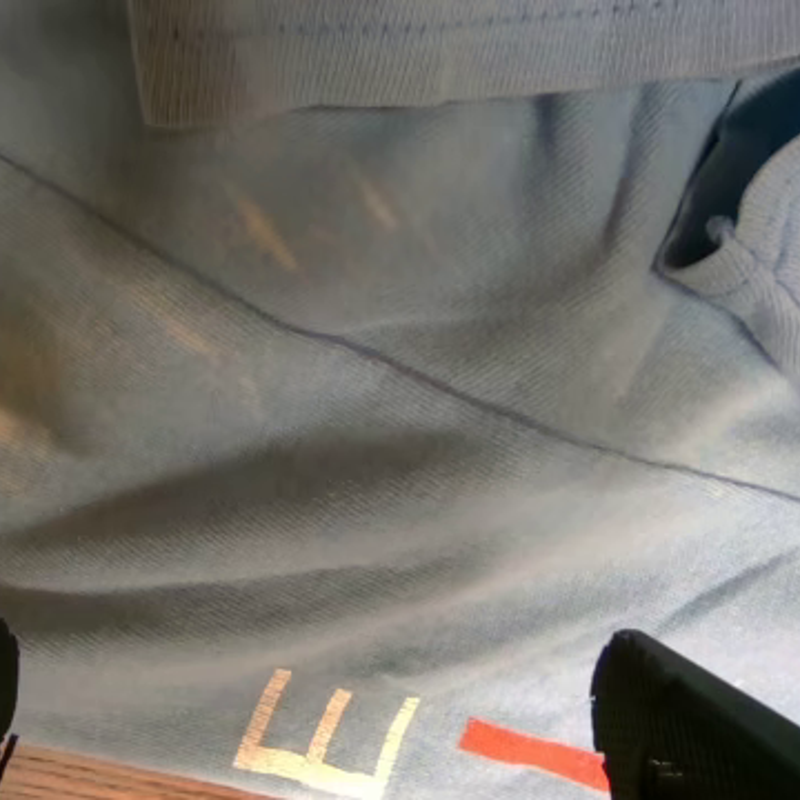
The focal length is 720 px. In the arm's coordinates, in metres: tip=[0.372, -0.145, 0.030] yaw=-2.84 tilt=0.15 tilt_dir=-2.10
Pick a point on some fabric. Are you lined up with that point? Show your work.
Fabric: at (261, 398)
Where the gripper would land: (284, 524)
Error right in the picture ~ -0.004 m
Error up in the picture ~ 0.024 m
Picture right, in the arm's axes = (cos(yaw), sin(yaw)) = (cos(-2.84), sin(-2.84)) = (-0.955, -0.297)
Picture up, in the arm's axes = (-sin(yaw), cos(yaw)) = (0.297, -0.955)
Move = error right * picture right + error up * picture up = -0.004 * (-0.955, -0.297) + 0.024 * (0.297, -0.955) = (0.011, -0.022) m
Goal = tip + move = (0.372, -0.145) + (0.011, -0.022) = (0.383, -0.167) m
Length of the move = sqrt(0.011**2 + (-0.022)**2) = 0.025 m
Lined up (within 0.02 m)? 0.025 >= 0.02, so no
